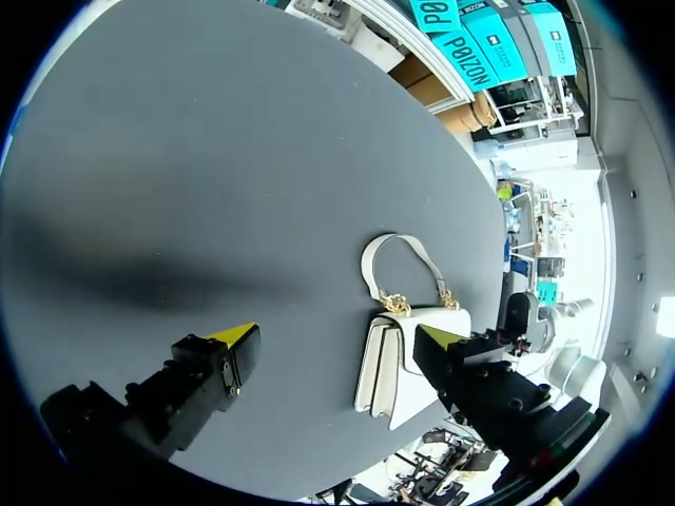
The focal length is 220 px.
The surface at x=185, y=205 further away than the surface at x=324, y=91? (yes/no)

No

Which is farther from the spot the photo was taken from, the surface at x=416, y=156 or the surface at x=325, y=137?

Of the surface at x=416, y=156 and the surface at x=325, y=137, the camera is farther from the surface at x=416, y=156.

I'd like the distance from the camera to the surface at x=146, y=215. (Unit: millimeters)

Along the camera's viewing axis, the surface at x=146, y=215 is 114 mm out.

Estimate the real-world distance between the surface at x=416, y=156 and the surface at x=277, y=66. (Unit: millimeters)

In the real scene, the surface at x=416, y=156 and the surface at x=277, y=66 are separated by 229 mm, point to point.

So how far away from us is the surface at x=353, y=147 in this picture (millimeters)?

The z-distance from the camera to the surface at x=353, y=147 is 227 mm.

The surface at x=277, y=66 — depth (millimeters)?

In this image, the depth of the surface at x=277, y=66 is roughly 169 mm.

